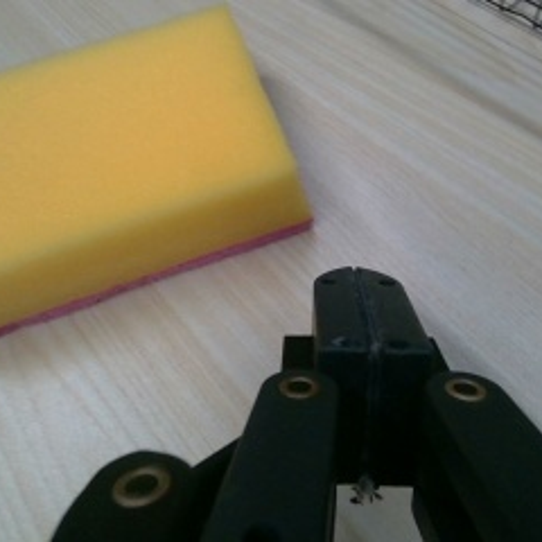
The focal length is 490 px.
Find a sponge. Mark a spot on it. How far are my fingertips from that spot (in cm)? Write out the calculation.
Where the fingertips would meet: pixel (342, 299), depth ≈ 11.2 cm
Sponge: pixel (75, 170), depth ≈ 12.5 cm
Forward = object depth − fingertip depth = 12.5 − 11.2 = 1.3 cm
Right of the fingertips ≈ -6.7 cm
Down from the fingertips ≈ -3.2 cm
Total distance = √(forward² + right² + down²) = √(1.3² + (-6.7)² + (-3.2)²) = 7.5 cm
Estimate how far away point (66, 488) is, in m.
0.121
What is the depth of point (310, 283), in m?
0.138
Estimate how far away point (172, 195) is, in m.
0.119
